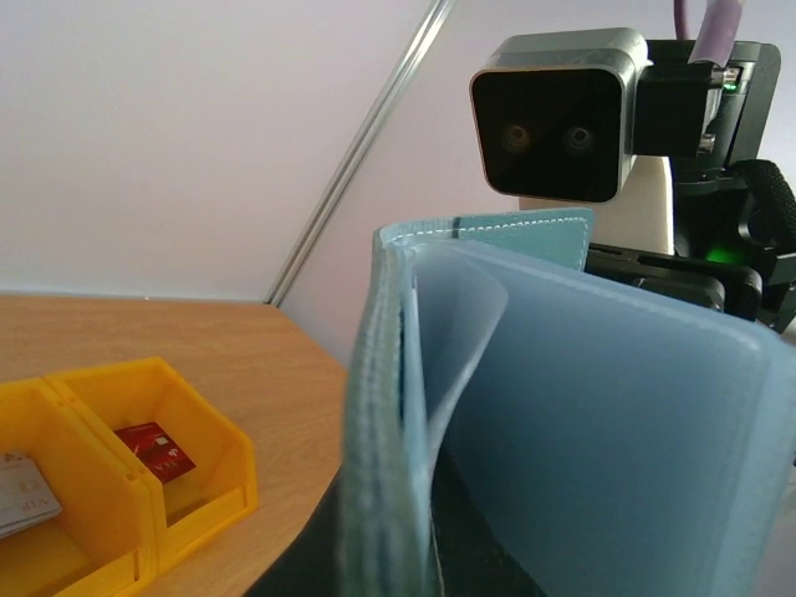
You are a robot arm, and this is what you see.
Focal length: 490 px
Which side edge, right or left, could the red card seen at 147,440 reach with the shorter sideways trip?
left
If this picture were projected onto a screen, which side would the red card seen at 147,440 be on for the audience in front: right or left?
left
